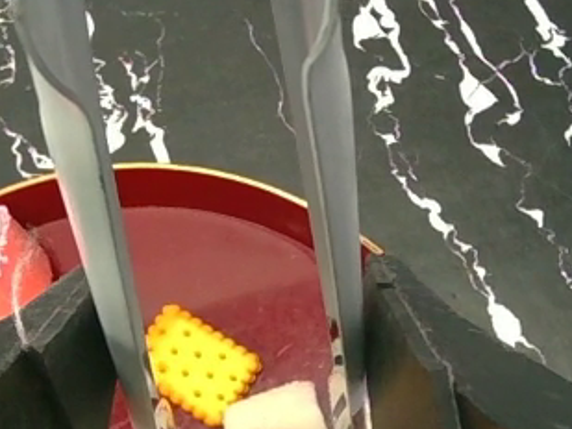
Operator: Distance between the surface at [360, 10] and the yellow cracker at [200, 365] please
[A] 26 cm
[B] 19 cm
Robot: B
Operator: Which is closer: the surface at [539, 158], the surface at [74, 355]?
[A] the surface at [539, 158]
[B] the surface at [74, 355]
Robot: B
Operator: is the camera less than 90 cm away from the surface at [360, 10]
[A] No
[B] Yes
Robot: B
Operator: Checking: how far is the yellow cracker at [200, 365] from my camera right now?
[A] 12 cm
[B] 20 cm
[C] 8 cm
[D] 32 cm
Robot: D
Operator: what is the distance from camera to the surface at [34, 215] minus the distance to the surface at [424, 343]
[A] 14 cm
[B] 25 cm
Robot: B
Operator: Give the depth of the surface at [369, 222] relative to the camera.
[A] 59 cm
[B] 35 cm
Robot: B
Operator: Give me the depth of the surface at [537, 87].
[A] 75 cm
[B] 37 cm
[C] 52 cm
Robot: B
